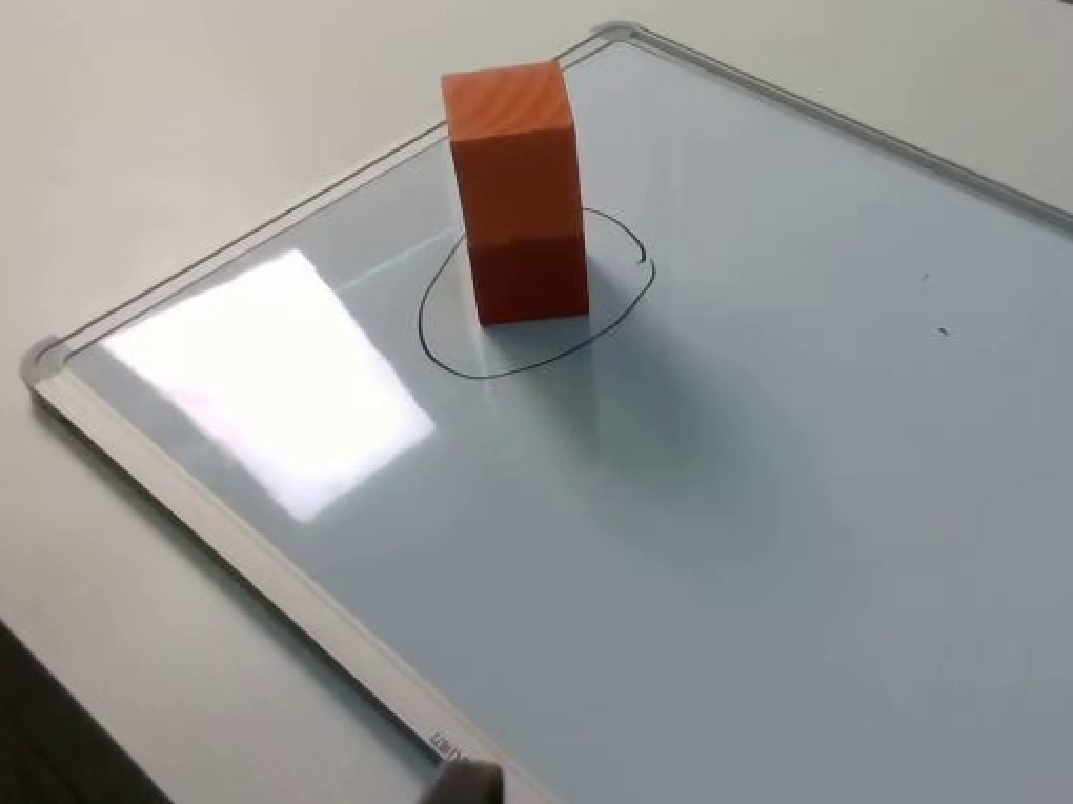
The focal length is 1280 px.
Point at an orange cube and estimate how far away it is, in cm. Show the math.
Pixel: (508, 139)
Edges: (503, 67), (536, 320)
Size in the image = sqrt((536 - 503)^2 + (320 - 67)^2) = 255 px
Real size: about 10.6 cm
Distance from the camera = focal length * real size / size in the image = 1280 * 10.6 / 255 = 53.2 cm
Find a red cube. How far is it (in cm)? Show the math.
Pixel: (529, 268)
Edges: (503, 67), (535, 320)
Size in the image = sqrt((535 - 503)^2 + (320 - 67)^2) = 255 px
Real size: about 10.6 cm
Distance from the camera = focal length * real size / size in the image = 1280 * 10.6 / 255 = 53.2 cm
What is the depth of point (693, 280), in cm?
58.8
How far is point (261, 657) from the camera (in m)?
0.459
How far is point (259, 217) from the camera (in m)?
0.645
